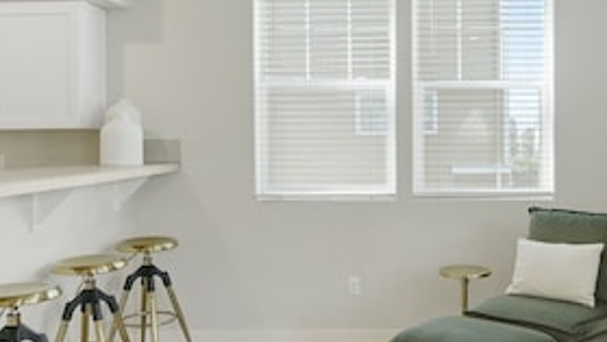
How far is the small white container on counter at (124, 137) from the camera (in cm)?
410.2
